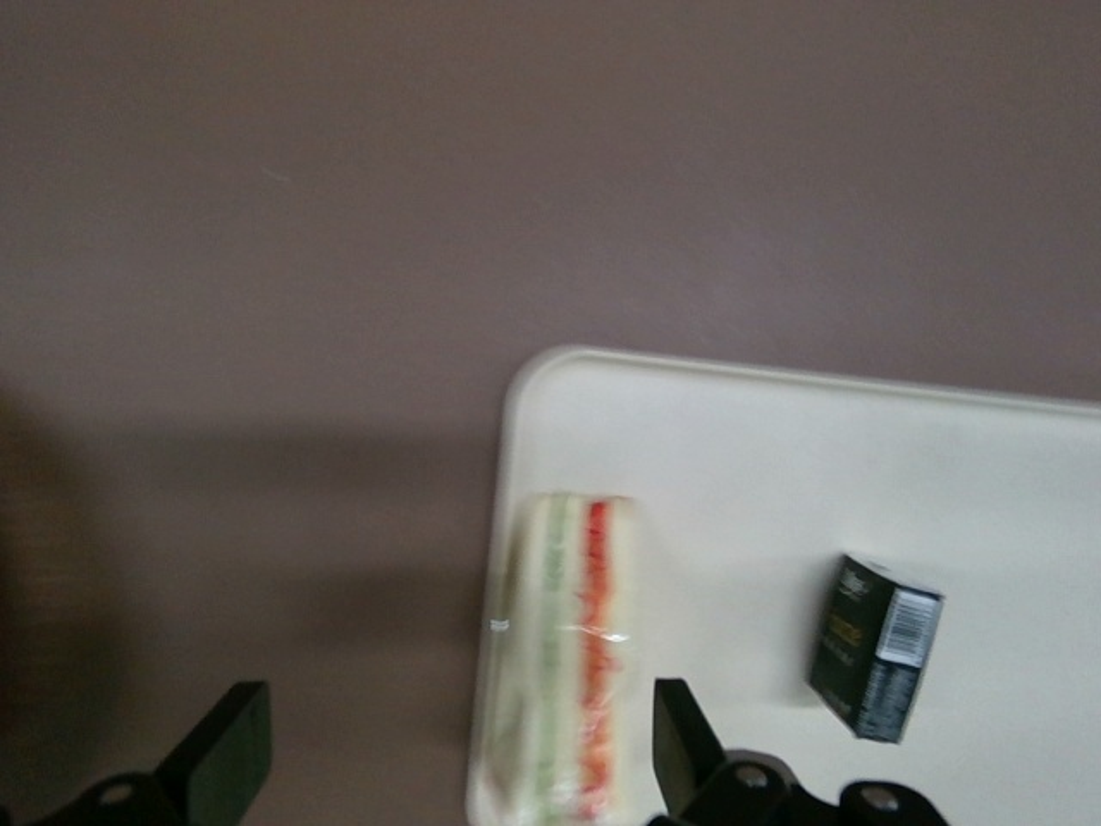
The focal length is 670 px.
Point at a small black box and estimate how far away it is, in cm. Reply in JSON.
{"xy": [881, 618], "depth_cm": 30.7}
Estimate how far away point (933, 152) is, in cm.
33.8
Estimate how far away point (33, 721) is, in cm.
33.3
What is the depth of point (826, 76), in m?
0.333
